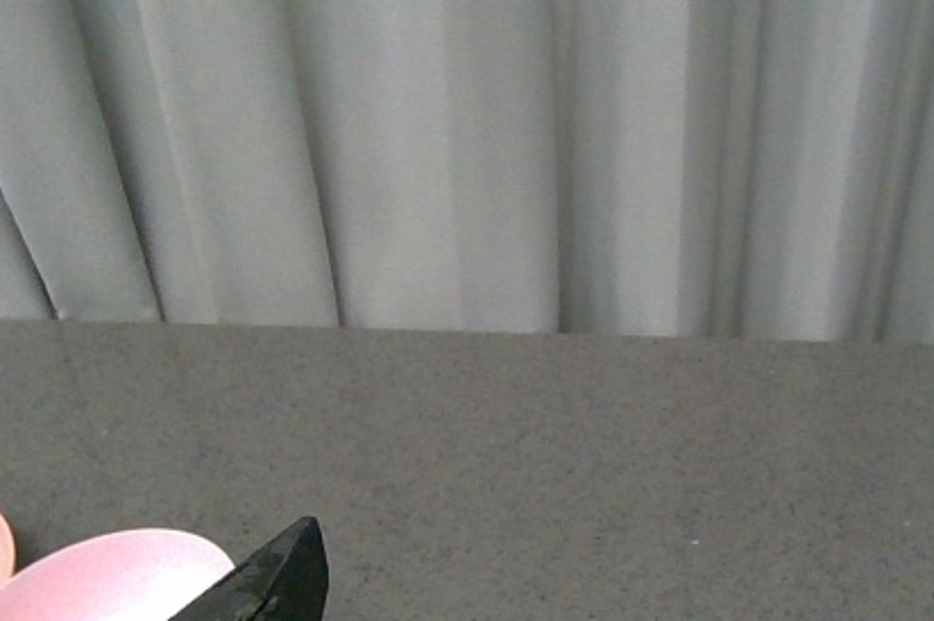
(1) Which ways, and how much each, should the gripper shift so its fingertips land on the bowl near 96,597?
Solution: 26.0 cm to the left; 26.4 cm down; 24.2 cm forward
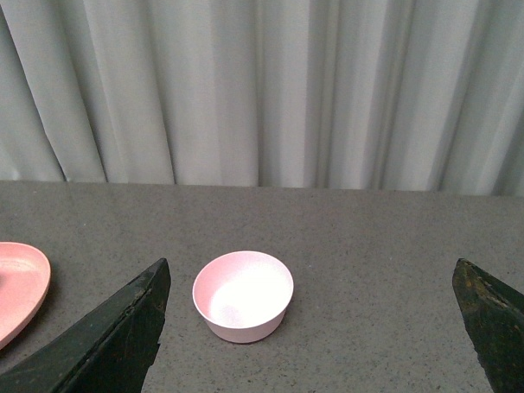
(2) Which ways, and how much each, should the gripper shift so its fingertips land on the bowl near 243,289?
Solution: 5.5 cm to the left; 28.3 cm down; 26.2 cm forward
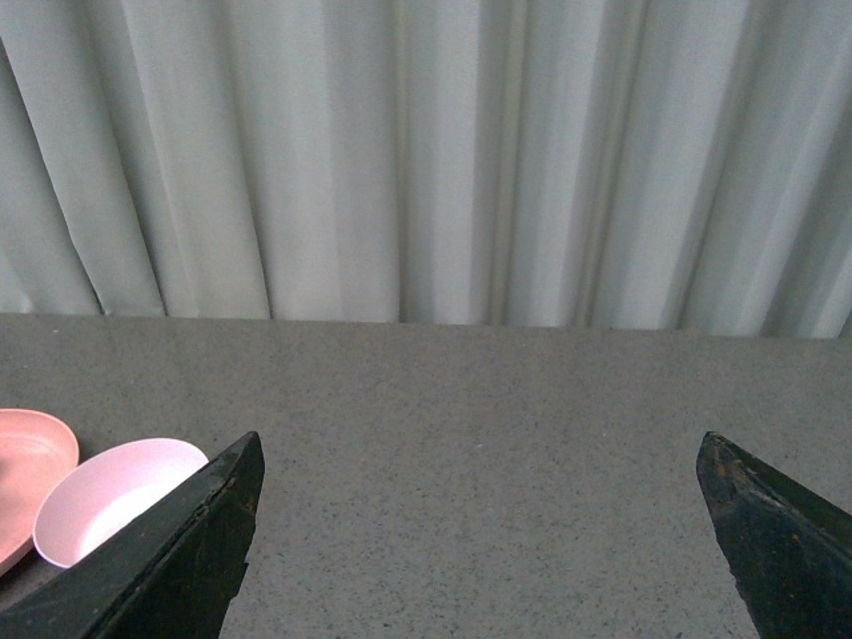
(3) Which ways, and how much each, should the gripper shift so its fingertips land on the plate near 131,475?
Solution: 25.8 cm to the left; 26.2 cm down; 24.4 cm forward
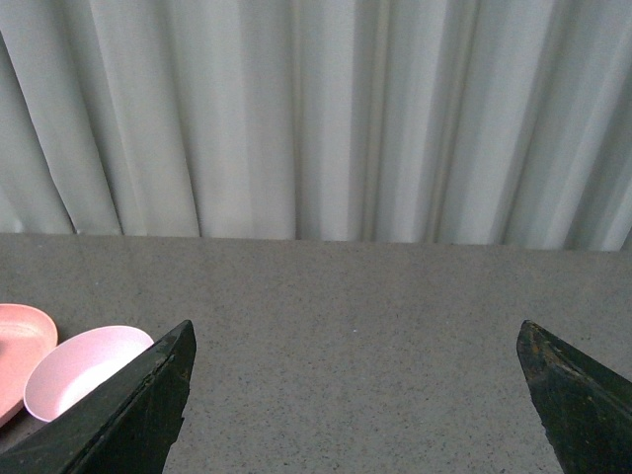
(4) Which ways, and how much each, should the gripper shift so its fingertips land on the bowl near 82,362?
Solution: 27.0 cm to the left; 26.5 cm down; 23.2 cm forward
